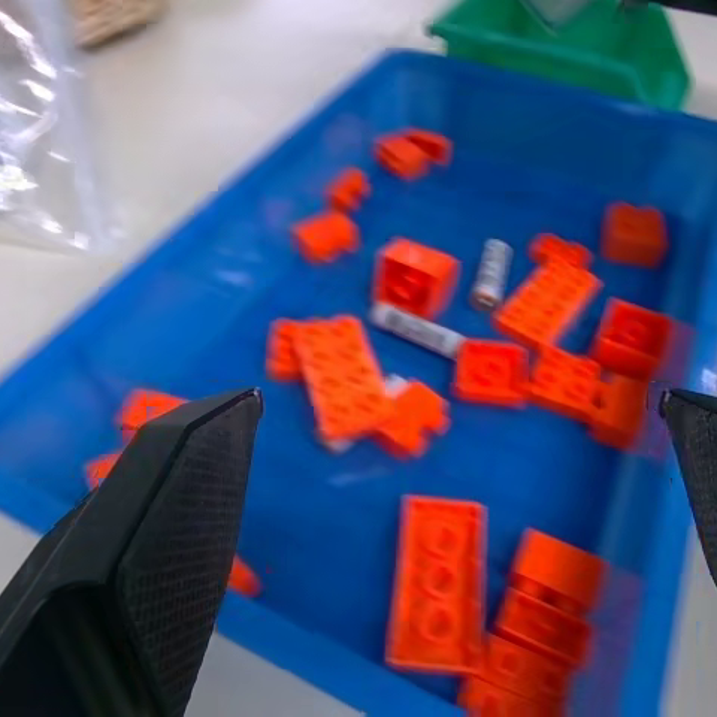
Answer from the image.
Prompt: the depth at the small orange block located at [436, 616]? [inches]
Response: About 7.8 in

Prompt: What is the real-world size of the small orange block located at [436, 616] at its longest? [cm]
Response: About 5.9 cm

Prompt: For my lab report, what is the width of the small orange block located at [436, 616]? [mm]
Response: About 30 mm

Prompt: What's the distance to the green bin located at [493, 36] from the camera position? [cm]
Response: About 36.4 cm

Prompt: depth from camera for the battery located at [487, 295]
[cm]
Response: About 29.7 cm

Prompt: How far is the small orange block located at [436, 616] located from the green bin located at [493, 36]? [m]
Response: About 0.338 m

